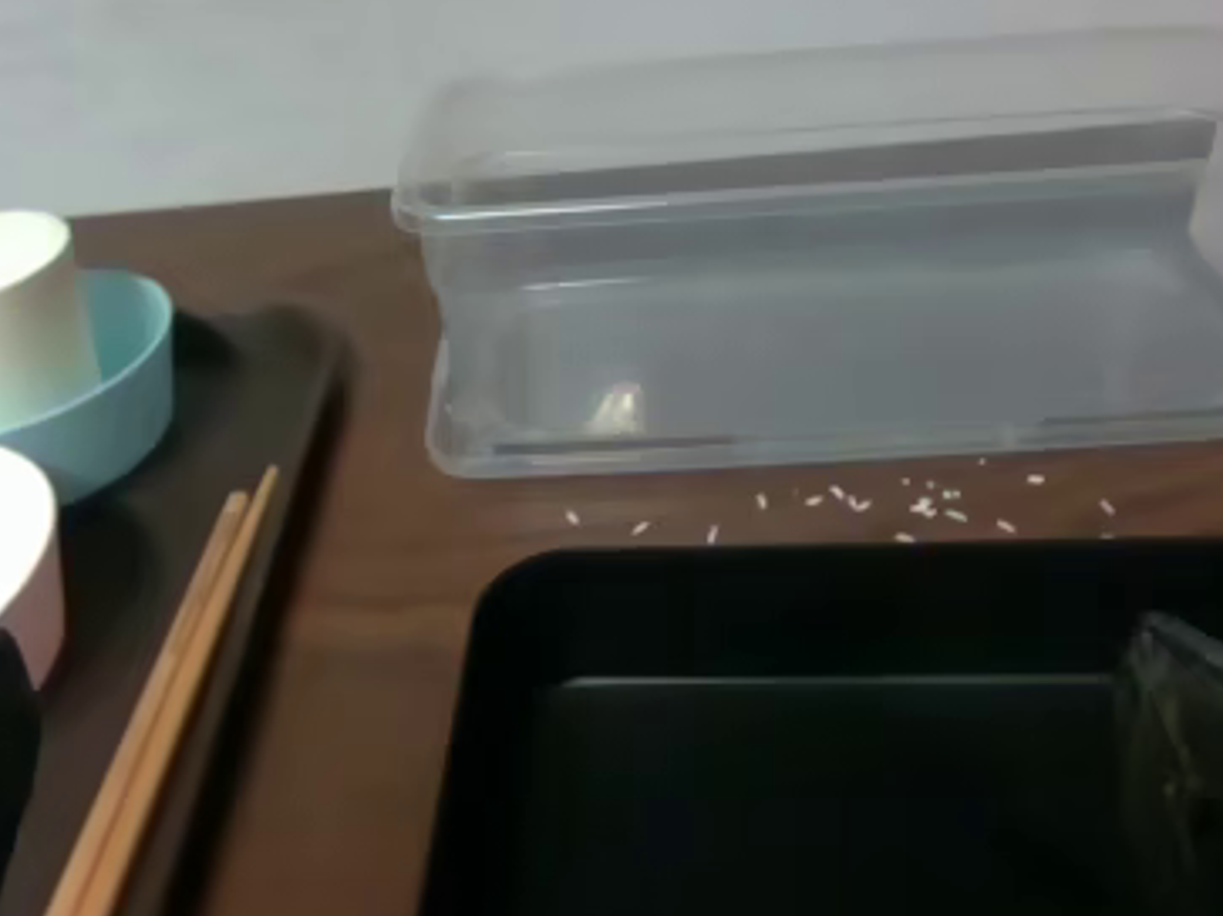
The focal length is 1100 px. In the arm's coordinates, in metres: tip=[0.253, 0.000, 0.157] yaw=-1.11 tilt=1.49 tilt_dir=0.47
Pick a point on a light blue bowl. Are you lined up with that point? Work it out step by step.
Light blue bowl: pixel (99, 432)
Spot straight below the gripper: below the picture
Error right in the picture ≈ -0.177 m
Error up in the picture ≈ 0.248 m
Picture right, in the arm's axes = (cos(yaw), sin(yaw)) = (cos(-1.11), sin(-1.11)) = (0.445, -0.896)
Picture up, in the arm's axes = (-sin(yaw), cos(yaw)) = (0.896, 0.445)
Move = error right × picture right + error up × picture up = -0.177 × (0.445, -0.896) + 0.248 × (0.896, 0.445) = (0.143, 0.269) m
Target = tip + move = (0.253, 0.000) + (0.143, 0.269) = (0.396, 0.269) m
Distance to move = √(0.143² + 0.269²) = 0.305 m
Lined up (within 0.02 m)? 0.305 ≥ 0.02, so no
